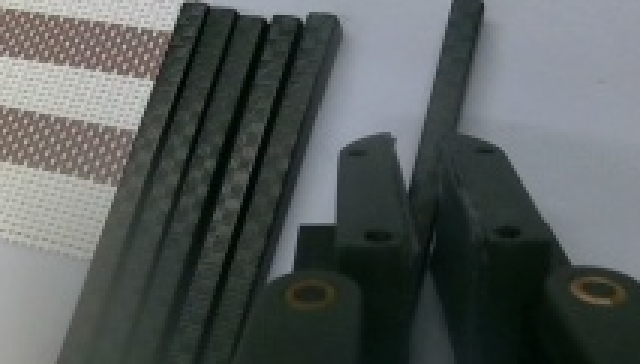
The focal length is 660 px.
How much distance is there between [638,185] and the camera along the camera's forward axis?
10.8cm

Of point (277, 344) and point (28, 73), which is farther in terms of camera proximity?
point (28, 73)

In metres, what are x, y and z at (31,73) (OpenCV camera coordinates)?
(-0.061, -0.023, 0.141)

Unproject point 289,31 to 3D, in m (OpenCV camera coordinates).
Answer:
(-0.006, -0.029, 0.125)

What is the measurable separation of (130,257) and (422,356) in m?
0.055

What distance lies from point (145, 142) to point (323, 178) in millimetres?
34

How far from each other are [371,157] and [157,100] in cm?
5.3

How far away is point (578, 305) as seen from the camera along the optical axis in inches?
2.56

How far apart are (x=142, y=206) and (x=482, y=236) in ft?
0.233

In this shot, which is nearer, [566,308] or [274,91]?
[566,308]

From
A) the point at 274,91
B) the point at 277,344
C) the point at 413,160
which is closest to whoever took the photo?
the point at 277,344

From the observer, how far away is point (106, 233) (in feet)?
0.396

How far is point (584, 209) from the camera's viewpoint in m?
0.109

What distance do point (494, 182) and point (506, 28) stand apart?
0.052m

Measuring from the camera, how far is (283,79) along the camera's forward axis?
0.124 meters

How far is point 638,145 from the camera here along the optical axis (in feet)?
0.362

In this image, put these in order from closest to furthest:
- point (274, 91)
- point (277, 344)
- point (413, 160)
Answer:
point (277, 344) → point (413, 160) → point (274, 91)

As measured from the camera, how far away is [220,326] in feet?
0.365

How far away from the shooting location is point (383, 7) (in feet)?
0.424

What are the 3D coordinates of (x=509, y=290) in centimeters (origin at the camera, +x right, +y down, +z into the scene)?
(2.1, 1.2, 7.2)

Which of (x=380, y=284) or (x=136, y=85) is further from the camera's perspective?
(x=136, y=85)

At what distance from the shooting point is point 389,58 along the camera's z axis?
0.411ft

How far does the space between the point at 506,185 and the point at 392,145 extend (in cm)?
2.0
